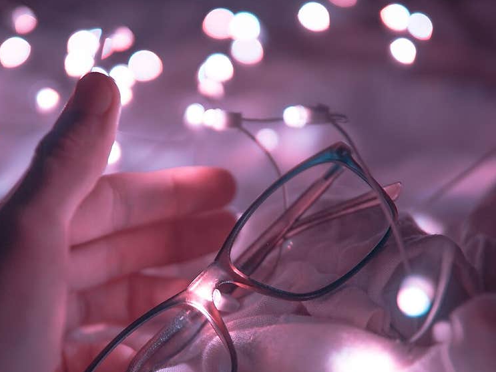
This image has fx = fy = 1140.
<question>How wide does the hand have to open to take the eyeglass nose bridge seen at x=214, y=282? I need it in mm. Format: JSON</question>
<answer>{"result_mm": 17}</answer>
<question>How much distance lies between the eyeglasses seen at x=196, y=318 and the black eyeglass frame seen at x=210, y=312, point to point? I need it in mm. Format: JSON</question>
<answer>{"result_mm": 9}</answer>
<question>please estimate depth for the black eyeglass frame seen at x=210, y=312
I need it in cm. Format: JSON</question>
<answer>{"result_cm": 36.2}</answer>
